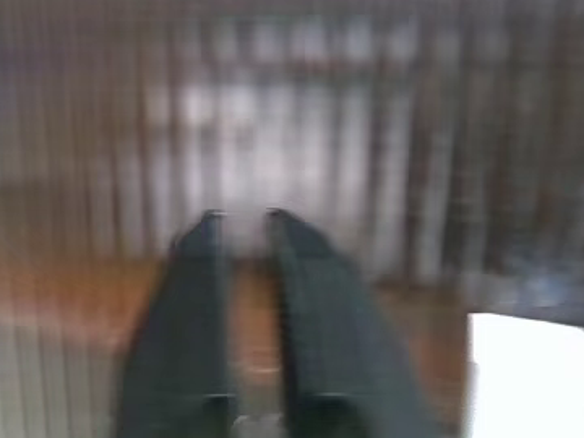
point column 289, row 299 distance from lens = 8.4 cm
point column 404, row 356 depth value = 8.5 cm
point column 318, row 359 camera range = 7.7 cm
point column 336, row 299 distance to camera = 8.6 cm
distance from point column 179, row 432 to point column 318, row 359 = 1.8 cm
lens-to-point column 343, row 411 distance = 7.3 cm
